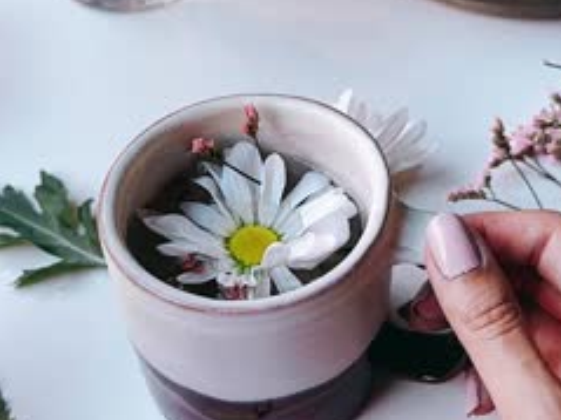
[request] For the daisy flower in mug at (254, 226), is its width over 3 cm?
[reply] yes
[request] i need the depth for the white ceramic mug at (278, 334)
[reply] 47.8 cm
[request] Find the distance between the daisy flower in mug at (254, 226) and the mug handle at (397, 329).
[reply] 5.7 cm
